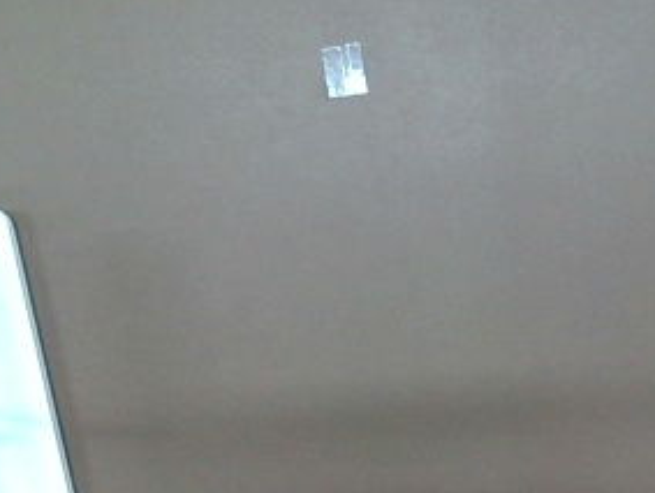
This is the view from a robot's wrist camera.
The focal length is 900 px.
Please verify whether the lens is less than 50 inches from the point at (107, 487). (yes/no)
Yes.

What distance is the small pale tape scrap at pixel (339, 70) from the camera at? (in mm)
565 millimetres.

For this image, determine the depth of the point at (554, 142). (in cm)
55 centimetres.

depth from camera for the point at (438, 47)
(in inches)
22 inches.

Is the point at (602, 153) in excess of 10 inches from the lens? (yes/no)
Yes.

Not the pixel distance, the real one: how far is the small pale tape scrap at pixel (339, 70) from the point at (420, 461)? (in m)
0.25 metres.

